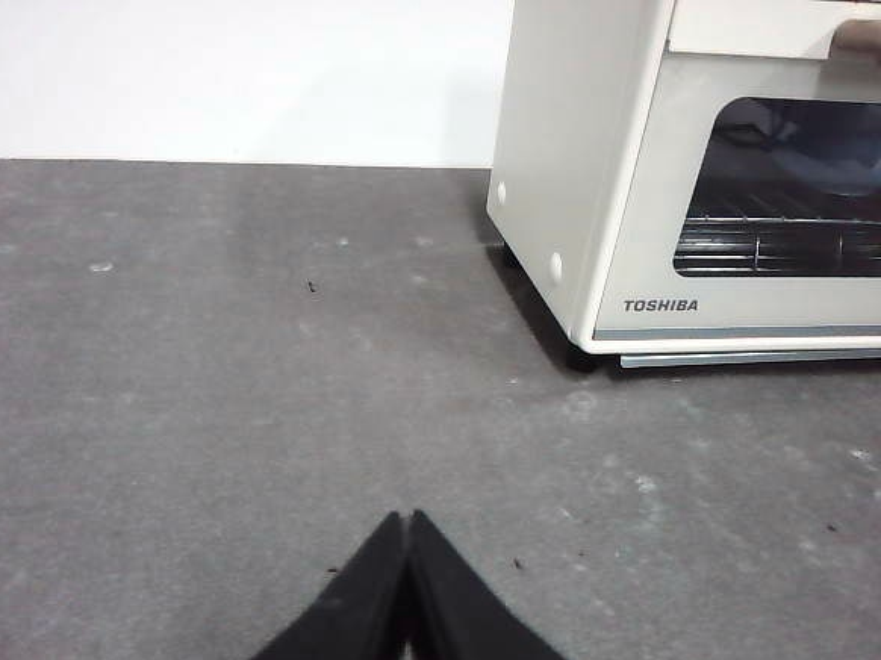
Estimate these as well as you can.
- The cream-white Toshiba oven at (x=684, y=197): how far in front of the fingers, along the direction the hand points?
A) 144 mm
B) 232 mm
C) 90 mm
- B)
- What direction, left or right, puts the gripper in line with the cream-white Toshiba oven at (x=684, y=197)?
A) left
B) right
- B)
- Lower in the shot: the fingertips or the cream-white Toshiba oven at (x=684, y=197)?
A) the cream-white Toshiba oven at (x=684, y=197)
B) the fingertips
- B)
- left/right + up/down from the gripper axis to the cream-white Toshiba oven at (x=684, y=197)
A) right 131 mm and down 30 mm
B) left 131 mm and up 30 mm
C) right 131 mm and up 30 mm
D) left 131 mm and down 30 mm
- C)
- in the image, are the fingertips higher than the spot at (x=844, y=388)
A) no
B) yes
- A)
